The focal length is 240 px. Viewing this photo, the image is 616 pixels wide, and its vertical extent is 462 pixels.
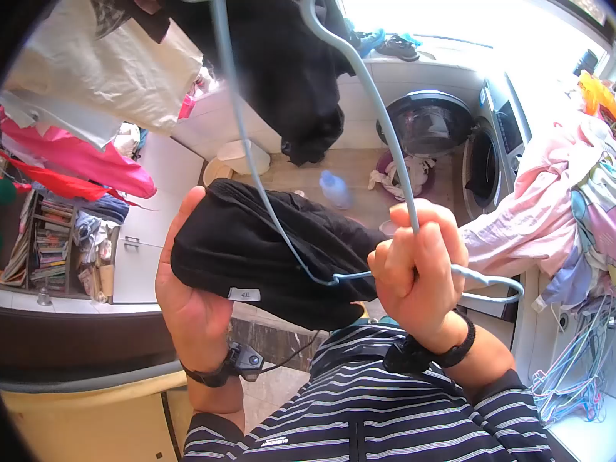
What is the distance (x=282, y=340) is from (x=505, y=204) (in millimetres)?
1304

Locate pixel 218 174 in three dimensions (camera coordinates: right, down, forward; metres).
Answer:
(-0.706, -0.447, 1.721)

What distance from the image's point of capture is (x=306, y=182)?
154.8 cm

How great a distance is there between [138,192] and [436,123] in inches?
50.30

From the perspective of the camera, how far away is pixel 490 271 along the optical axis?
1.771 feet

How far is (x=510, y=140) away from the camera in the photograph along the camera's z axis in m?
0.47

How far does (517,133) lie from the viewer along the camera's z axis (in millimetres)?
429

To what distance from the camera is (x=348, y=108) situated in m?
1.27

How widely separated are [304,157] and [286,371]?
123.8cm

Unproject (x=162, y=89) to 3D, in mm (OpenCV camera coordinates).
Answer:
(-359, -343, 413)

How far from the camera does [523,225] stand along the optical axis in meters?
0.38

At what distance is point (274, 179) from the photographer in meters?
1.56

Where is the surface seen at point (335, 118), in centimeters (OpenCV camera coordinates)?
(5.9, -26.4, 50.4)

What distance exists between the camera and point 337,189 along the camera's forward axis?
111.5 cm

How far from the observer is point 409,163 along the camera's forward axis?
1175 millimetres
